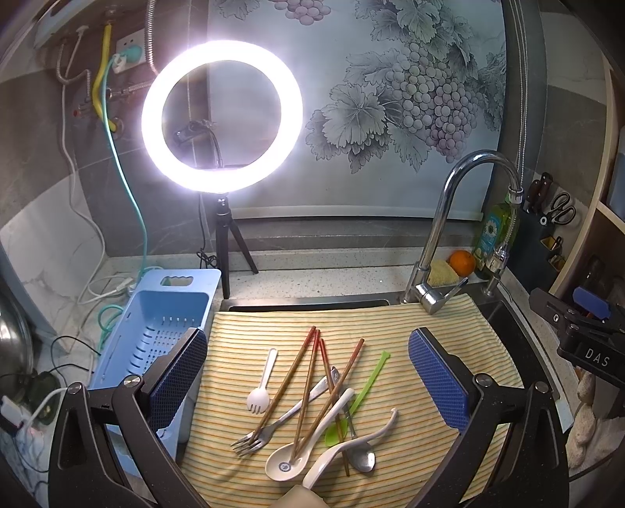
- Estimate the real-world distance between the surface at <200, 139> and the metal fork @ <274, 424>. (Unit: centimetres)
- Roughly 50.8 cm in a straight line.
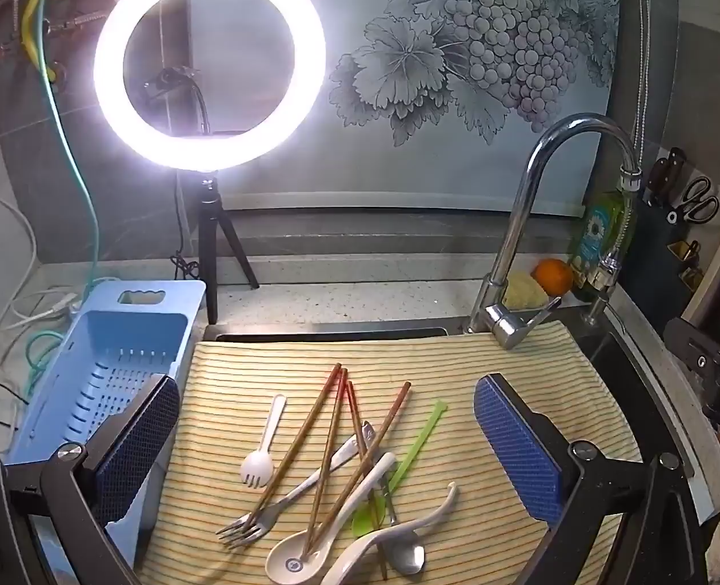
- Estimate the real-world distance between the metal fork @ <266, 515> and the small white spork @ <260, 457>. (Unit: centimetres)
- Roughly 6.1 cm in a straight line.
